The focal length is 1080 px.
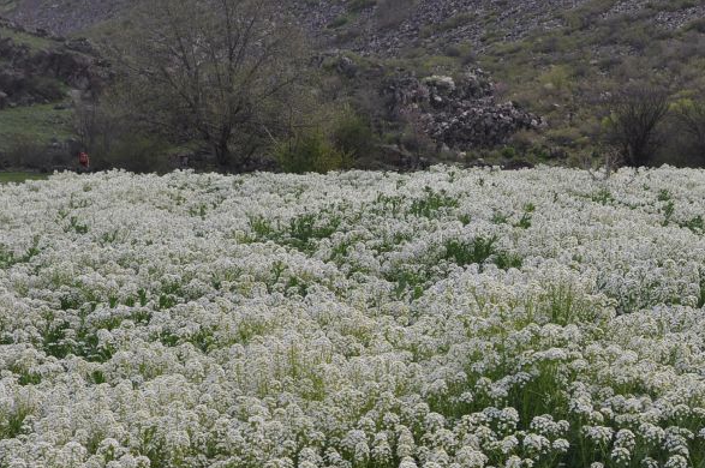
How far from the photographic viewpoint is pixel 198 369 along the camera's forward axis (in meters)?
10.7

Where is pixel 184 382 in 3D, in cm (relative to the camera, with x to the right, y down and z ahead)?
(-149, 134, 977)

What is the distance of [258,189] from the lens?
1004 inches

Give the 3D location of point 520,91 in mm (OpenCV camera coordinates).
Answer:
(9864, -8266, 63260)

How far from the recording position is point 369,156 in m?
45.9

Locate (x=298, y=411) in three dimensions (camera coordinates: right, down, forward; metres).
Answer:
(-0.44, 1.47, 8.92)

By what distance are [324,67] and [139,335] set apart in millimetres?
51496

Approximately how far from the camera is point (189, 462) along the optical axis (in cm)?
832

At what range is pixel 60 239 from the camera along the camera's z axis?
18470mm

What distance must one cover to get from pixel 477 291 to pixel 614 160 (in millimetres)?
30989

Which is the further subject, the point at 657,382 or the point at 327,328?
the point at 327,328

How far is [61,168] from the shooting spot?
4904 centimetres

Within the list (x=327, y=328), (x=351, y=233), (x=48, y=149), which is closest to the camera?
(x=327, y=328)

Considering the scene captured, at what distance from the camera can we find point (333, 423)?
878cm

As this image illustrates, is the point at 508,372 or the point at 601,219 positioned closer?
the point at 508,372

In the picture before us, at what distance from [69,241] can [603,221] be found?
351 inches

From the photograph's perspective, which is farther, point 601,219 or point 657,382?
point 601,219

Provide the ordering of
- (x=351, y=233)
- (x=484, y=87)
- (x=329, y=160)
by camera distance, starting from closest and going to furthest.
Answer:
(x=351, y=233), (x=329, y=160), (x=484, y=87)

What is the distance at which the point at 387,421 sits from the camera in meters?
8.83

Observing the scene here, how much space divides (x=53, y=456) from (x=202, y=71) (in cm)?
3780

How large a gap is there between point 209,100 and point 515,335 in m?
35.1

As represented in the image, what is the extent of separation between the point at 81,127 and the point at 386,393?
4681 centimetres

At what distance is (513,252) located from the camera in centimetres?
1563
